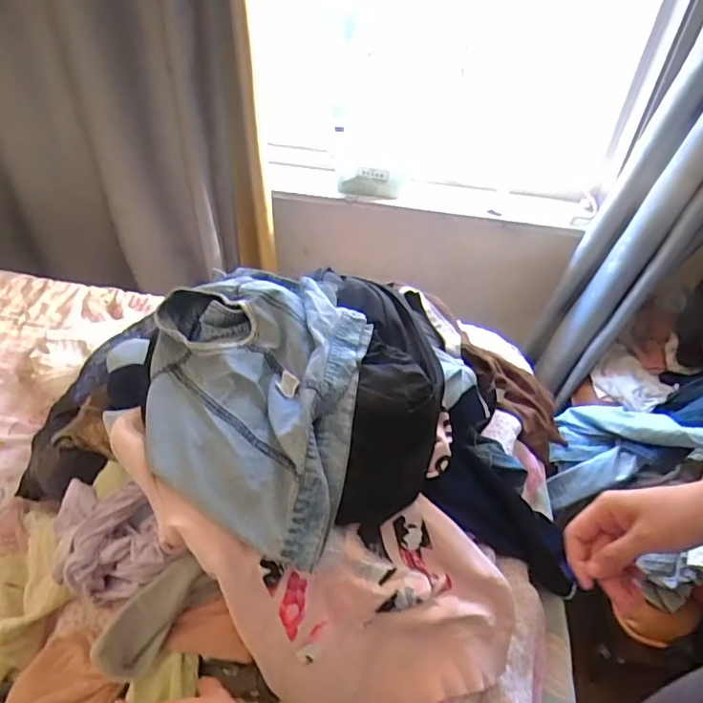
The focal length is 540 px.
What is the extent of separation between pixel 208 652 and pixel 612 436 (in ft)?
3.220

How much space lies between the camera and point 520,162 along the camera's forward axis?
5.130ft

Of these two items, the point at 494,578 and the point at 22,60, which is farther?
the point at 22,60

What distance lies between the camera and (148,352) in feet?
2.494

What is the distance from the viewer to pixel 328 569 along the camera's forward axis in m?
0.573

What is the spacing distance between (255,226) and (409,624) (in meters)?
1.303

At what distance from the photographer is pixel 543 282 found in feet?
5.276

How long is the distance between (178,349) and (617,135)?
1.451m

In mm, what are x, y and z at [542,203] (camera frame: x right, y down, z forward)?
(592, -458, 1680)

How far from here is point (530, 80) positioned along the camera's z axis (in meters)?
1.306

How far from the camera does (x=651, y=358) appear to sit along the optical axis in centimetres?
148.9

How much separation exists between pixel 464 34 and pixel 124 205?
3.028 feet

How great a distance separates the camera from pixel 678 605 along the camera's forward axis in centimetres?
101.7

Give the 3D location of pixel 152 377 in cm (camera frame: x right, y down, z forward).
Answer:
(-24.4, 3.2, 66.3)

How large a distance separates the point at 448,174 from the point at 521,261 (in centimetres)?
32.9

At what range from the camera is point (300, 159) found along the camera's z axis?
1657 millimetres

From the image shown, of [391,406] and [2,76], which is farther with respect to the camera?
[2,76]

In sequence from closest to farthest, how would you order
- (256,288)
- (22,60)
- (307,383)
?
(307,383) < (256,288) < (22,60)

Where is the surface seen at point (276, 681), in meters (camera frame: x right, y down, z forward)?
(-0.077, 0.341, 0.559)

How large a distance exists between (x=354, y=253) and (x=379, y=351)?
118.7cm

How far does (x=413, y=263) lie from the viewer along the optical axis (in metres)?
1.636

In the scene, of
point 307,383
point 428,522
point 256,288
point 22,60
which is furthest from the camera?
point 22,60

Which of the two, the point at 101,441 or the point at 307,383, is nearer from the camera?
the point at 307,383
